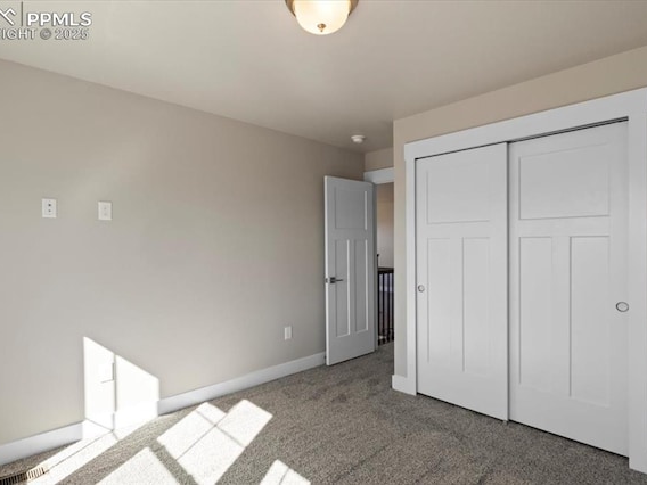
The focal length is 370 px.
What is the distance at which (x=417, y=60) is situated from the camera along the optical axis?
230 centimetres

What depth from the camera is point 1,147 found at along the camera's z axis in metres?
2.17

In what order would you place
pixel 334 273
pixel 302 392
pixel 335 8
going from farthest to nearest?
pixel 334 273 → pixel 302 392 → pixel 335 8

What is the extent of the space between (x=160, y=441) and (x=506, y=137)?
3.20 meters

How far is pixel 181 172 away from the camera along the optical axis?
9.78ft

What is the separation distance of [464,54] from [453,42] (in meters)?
0.17

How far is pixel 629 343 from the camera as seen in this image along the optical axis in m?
2.23

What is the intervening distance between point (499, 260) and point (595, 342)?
757mm

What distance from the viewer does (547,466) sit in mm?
2196

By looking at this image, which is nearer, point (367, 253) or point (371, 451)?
point (371, 451)

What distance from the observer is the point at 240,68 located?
7.73 ft

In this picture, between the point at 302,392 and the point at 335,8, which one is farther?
the point at 302,392

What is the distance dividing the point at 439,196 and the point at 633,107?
51.1 inches

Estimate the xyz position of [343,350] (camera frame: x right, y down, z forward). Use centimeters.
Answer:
(22, 120, 411)

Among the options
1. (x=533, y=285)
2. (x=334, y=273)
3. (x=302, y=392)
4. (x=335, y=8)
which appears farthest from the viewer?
(x=334, y=273)

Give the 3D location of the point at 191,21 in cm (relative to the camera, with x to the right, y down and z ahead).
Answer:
(-66, -111, 184)

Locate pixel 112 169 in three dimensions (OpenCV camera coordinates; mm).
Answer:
(-1518, -527, 2612)

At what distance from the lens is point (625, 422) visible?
2.27 m

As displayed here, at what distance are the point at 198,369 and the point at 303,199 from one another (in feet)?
6.35

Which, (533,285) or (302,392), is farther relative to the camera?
(302,392)

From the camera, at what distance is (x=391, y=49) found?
216 centimetres

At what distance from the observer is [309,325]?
3.98 m

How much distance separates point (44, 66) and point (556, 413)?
404 cm
